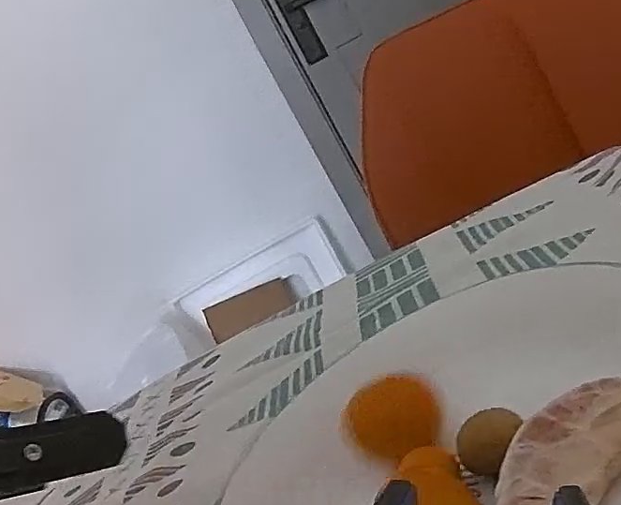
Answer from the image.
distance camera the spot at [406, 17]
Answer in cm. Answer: 162.9
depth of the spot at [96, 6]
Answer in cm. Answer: 169.4
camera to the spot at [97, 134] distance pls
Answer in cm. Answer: 179.4
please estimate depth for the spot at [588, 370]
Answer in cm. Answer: 25.7
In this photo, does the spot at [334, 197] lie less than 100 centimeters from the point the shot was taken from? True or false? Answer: false
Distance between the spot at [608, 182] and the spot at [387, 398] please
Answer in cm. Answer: 25.4
